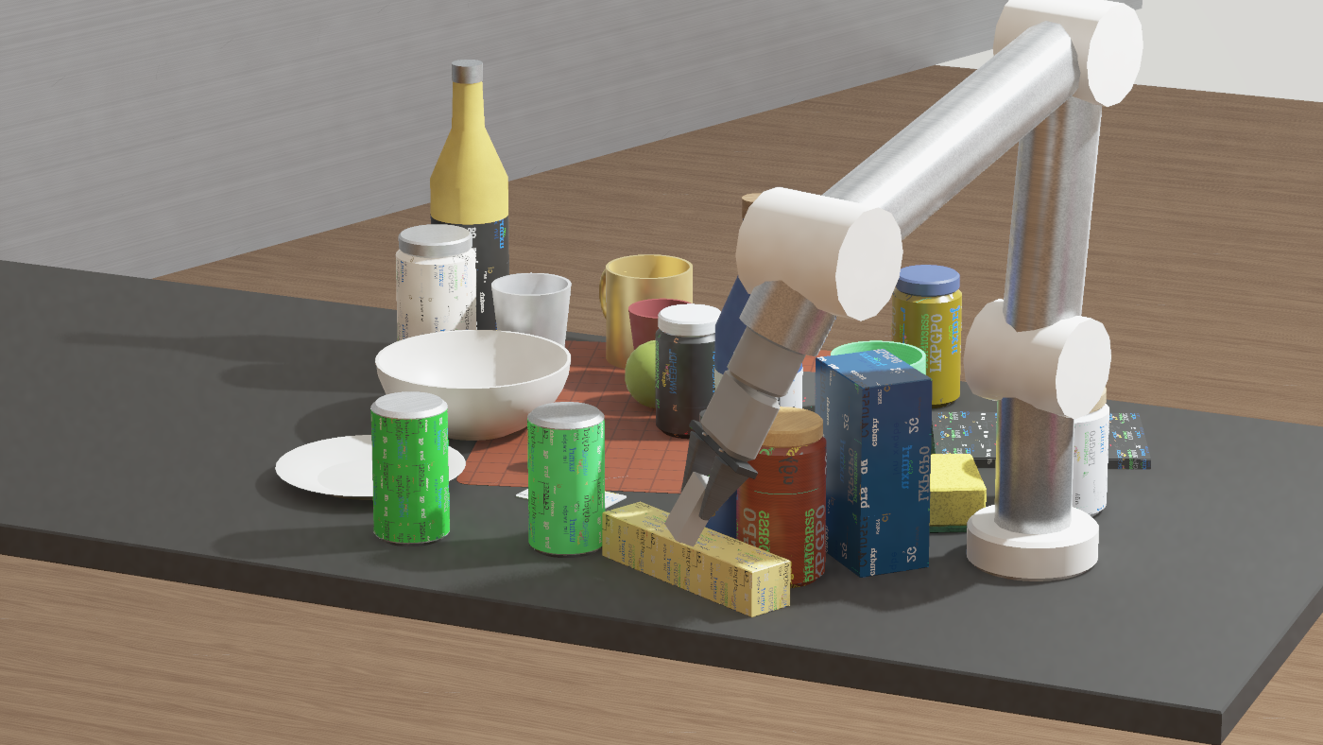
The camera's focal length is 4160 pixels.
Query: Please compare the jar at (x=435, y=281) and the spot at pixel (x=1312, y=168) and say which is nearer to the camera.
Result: The nearer one is the jar at (x=435, y=281).
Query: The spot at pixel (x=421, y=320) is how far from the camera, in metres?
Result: It's 4.0 meters away.
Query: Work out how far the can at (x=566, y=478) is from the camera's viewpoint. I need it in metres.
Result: It's 3.5 meters away.
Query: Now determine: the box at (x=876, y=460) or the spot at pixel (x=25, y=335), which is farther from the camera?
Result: The spot at pixel (x=25, y=335) is further.
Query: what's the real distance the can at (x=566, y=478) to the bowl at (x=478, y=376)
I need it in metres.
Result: It comes to 0.4 meters.
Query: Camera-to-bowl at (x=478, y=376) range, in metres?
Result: Depth: 4.0 meters.
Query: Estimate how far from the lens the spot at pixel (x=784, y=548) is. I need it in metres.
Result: It's about 3.5 meters away.
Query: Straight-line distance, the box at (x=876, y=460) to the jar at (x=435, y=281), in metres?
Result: Best guess: 0.6 meters.
